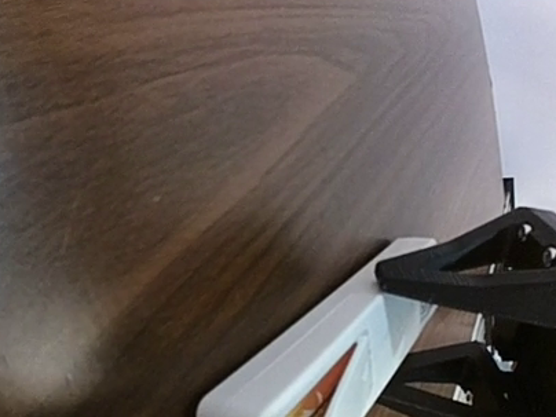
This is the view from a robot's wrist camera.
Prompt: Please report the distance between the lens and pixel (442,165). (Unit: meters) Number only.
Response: 0.309

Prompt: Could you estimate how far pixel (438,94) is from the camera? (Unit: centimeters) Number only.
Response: 31.1

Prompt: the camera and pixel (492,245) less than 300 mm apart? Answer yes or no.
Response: yes

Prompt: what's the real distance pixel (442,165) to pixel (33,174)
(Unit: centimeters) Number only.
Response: 28.3

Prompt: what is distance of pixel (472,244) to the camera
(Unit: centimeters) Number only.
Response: 16.4

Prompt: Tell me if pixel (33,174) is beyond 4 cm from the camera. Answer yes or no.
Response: yes

